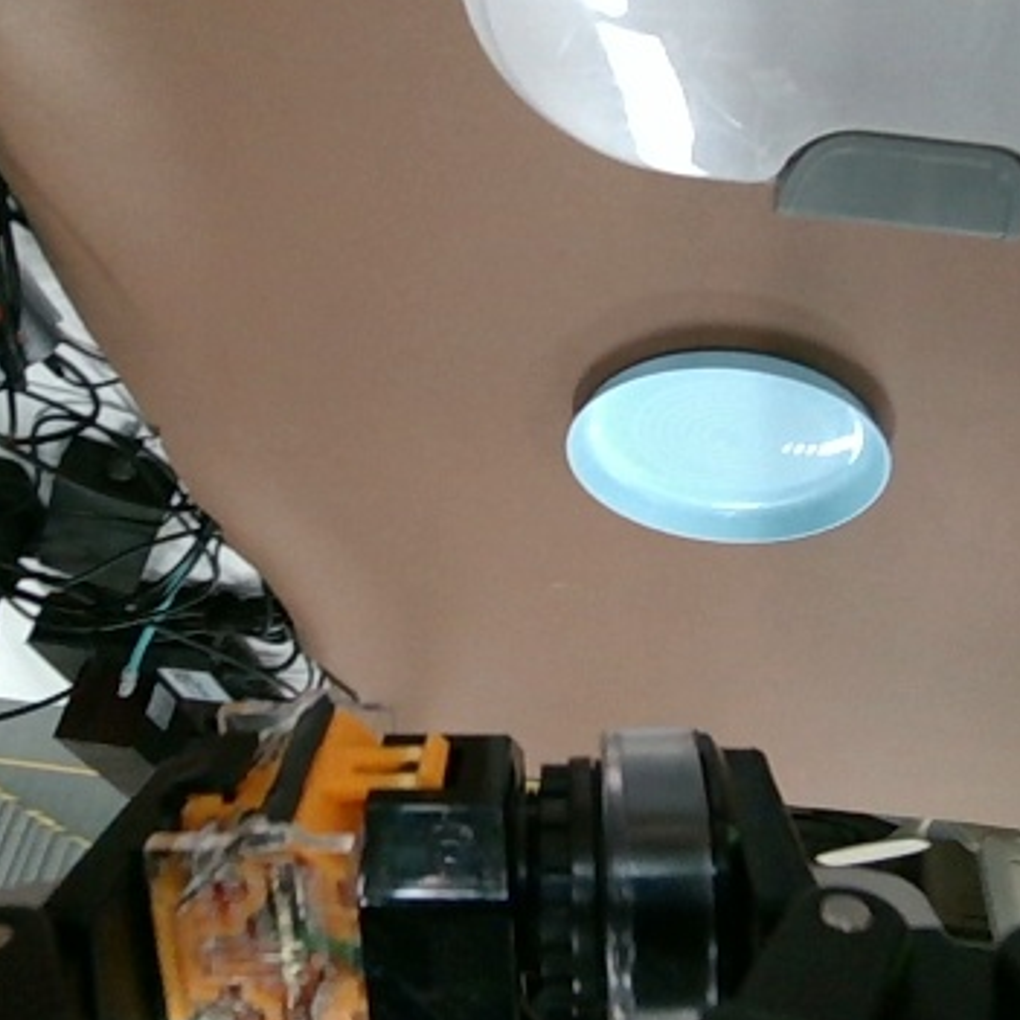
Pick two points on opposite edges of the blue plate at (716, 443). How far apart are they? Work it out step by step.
Physical span ≈ 18.3 cm
Opposite edges: (568, 447), (887, 447)
Span in pixels = 887 − 568 = 319 px
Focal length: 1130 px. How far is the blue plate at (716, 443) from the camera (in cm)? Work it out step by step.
Depth = focal length × physical span ÷ span in pixels = 1130 × 18.3 ÷ 319 = 64.8 cm
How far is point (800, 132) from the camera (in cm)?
28.1
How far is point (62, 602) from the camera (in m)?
0.964
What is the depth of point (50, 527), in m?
0.868
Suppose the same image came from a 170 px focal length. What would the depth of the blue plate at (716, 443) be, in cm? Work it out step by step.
Depth = focal length × physical span ÷ span in pixels = 170 × 18.3 ÷ 319 = 9.8 cm
